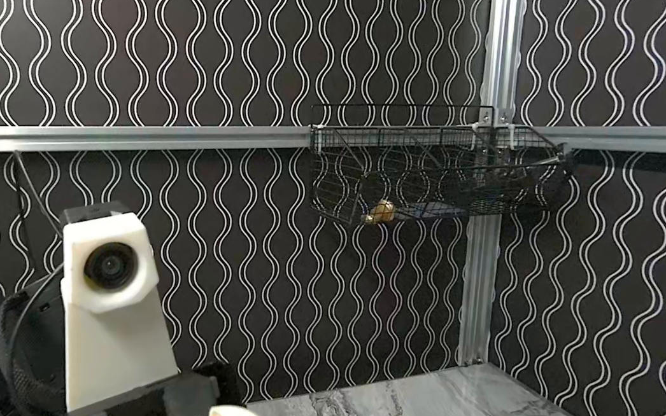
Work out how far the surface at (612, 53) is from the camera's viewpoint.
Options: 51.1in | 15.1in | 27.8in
27.8in

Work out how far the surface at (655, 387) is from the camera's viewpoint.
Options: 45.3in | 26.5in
26.5in

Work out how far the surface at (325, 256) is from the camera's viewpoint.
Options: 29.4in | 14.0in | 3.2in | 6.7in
29.4in

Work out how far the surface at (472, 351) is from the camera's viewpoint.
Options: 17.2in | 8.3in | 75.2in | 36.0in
36.0in

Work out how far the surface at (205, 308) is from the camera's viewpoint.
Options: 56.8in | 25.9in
25.9in

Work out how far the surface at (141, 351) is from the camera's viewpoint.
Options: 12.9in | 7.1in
7.1in

